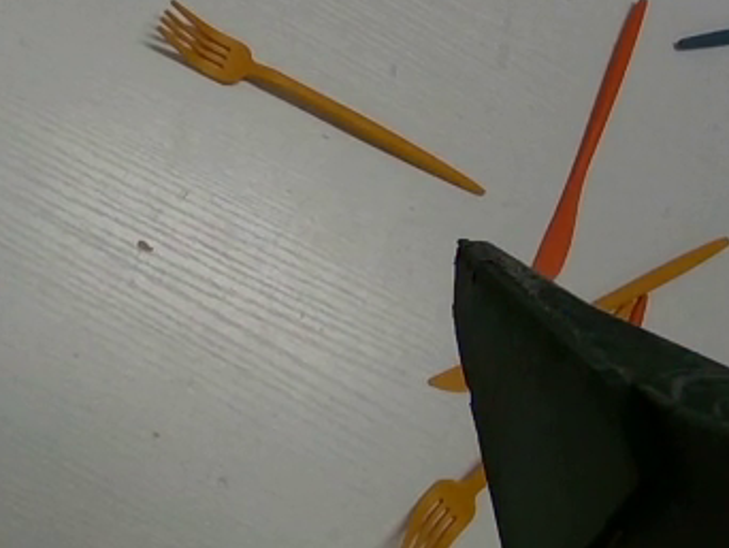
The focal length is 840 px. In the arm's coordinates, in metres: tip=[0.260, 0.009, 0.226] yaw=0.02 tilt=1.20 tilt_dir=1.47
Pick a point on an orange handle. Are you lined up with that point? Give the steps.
Orange handle: pixel (559, 246)
Where the gripper would land if lowered vertically: (92, 349)
Offset right in the image ≈ 0.227 m
Offset up in the image ≈ 0.054 m
Image right, in the arm's axes = (cos(yaw), sin(yaw)) = (cos(0.02), sin(0.02)) = (1.000, 0.020)
Image up, in the arm's axes = (-sin(yaw), cos(yaw)) = (-0.020, 1.000)
Move = offset right × image right + offset up × image up = 0.227 × (1.000, 0.020) + 0.054 × (-0.020, 1.000) = (0.226, 0.059) m
Goal = tip + move = (0.260, 0.009) + (0.226, 0.059) = (0.486, 0.068) m
Length of the move = √(0.226² + 0.059²) = 0.234 m
Lined up (within 0.02 m)? 0.234 ≥ 0.02, so no
